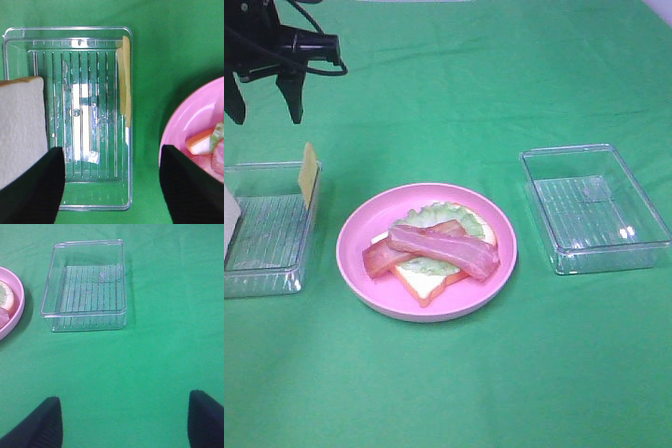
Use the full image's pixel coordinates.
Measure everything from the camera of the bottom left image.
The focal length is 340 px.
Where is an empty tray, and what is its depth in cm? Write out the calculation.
Location: (85, 285)
Edges: (45, 287), (126, 284)
Span in the image = √((126 − 45)² + (287 − 284)²) = 81 px
Physical span ≈ 12.5 cm
Distance = focal length × physical span / span in the image = 340 × 12.5 / 81 = 52.5 cm
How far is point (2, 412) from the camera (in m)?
0.42
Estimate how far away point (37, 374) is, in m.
0.45
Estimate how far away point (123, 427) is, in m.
0.40
